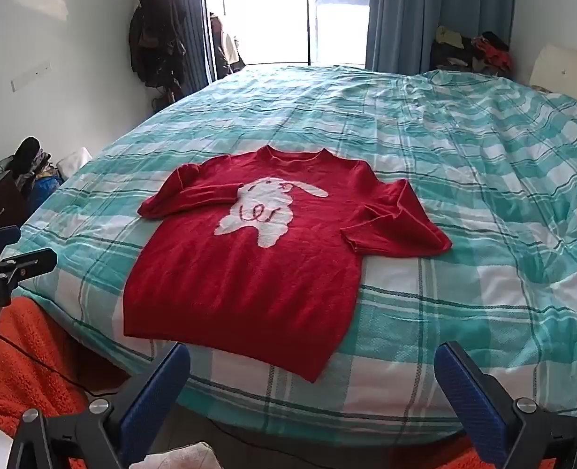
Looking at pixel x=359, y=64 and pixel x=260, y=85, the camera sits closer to pixel x=260, y=85.
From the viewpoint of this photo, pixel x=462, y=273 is 37 cm away.
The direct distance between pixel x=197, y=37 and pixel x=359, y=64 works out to 159 cm.
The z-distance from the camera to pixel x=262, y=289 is 36 cm.
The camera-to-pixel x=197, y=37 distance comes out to 229 cm.
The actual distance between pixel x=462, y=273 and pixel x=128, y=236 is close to 57 cm.
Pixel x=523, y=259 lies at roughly 38 cm from the camera.
